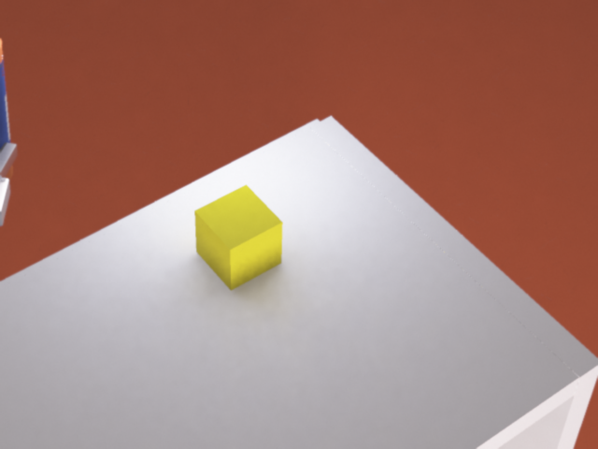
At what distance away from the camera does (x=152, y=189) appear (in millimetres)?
2601

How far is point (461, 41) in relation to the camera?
2.925m

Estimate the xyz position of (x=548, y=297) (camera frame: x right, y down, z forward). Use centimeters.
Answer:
(46.0, 13.5, 244.9)

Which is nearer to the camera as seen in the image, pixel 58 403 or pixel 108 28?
pixel 58 403

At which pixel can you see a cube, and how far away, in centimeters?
[238, 237], 74.5 centimeters

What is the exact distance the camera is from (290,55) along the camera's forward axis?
2877mm

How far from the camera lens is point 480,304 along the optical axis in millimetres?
765

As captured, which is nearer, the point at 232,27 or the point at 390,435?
the point at 390,435

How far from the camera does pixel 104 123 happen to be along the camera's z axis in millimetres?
2721

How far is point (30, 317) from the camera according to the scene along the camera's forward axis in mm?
749

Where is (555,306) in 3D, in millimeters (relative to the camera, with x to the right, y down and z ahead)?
(470, 150, 2436)

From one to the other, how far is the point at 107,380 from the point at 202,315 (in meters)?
0.067

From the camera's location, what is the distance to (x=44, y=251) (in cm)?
248.8

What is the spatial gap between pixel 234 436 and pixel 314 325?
0.086 metres

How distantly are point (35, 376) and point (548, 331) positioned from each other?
286mm

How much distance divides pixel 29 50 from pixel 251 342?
2.235m

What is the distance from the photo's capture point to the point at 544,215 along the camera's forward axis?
8.483 feet

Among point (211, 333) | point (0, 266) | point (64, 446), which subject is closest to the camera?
point (64, 446)
